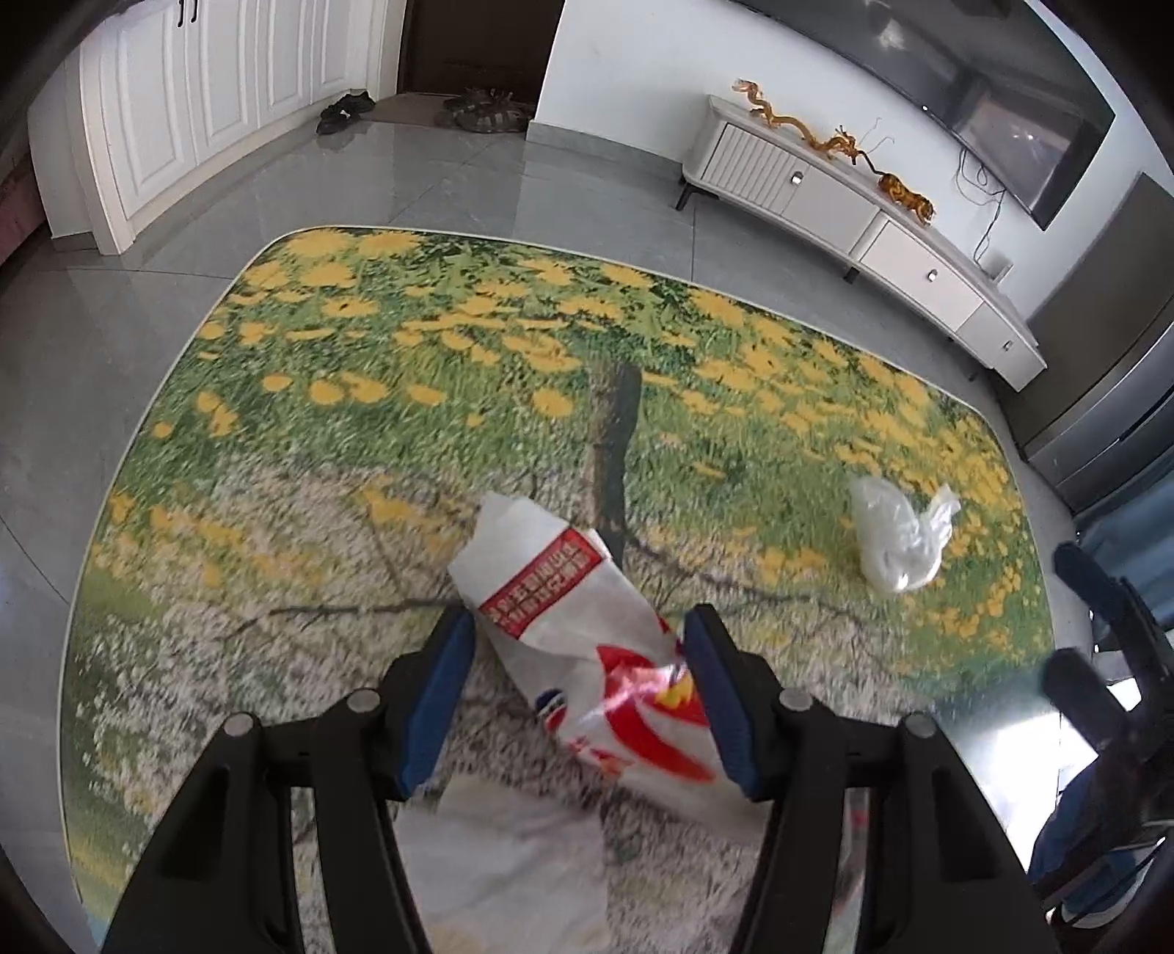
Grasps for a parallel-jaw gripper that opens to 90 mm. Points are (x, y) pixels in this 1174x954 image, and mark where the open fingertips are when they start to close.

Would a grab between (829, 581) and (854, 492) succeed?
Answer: Yes

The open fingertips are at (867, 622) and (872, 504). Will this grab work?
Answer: Yes

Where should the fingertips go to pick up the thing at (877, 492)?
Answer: [[820, 480], [922, 602]]

